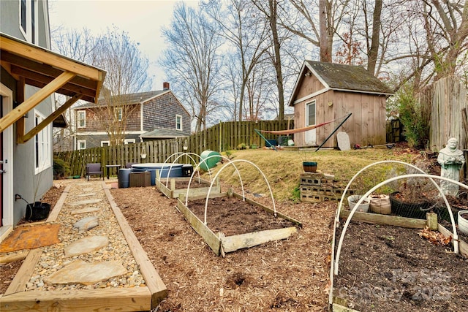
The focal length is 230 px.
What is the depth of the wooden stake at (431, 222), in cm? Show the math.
Opposite edges: (431, 212), (433, 230)
True size ≈ 24.8 cm
Apparent size = √((433 − 431)² + (230 − 212)²) = 18 px
Distance from the camera = focal length × true size / apparent size = 230 × 24.8 / 18 = 316.9 cm
